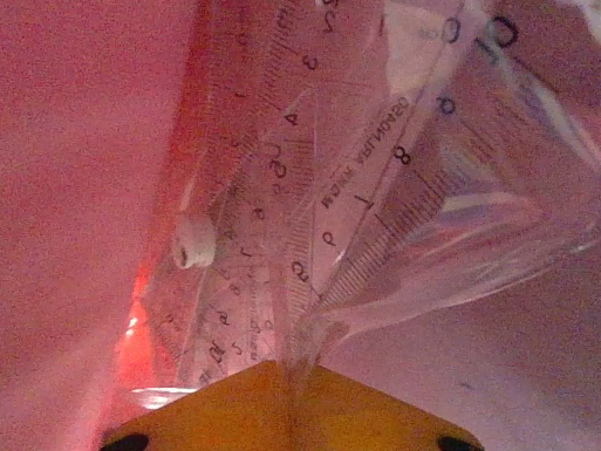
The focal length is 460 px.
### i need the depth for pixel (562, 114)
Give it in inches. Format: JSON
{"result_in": 4.5}

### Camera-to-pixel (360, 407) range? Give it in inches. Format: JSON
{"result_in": 2.9}

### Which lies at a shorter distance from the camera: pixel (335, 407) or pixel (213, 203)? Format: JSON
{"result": "pixel (335, 407)"}

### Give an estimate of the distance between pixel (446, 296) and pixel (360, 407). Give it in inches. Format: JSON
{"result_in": 3.2}

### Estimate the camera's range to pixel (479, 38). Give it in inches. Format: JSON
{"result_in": 4.7}

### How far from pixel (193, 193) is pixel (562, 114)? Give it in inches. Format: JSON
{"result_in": 5.3}

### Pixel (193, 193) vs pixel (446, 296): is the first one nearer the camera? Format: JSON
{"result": false}

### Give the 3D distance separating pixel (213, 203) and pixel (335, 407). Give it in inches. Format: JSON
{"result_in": 4.9}

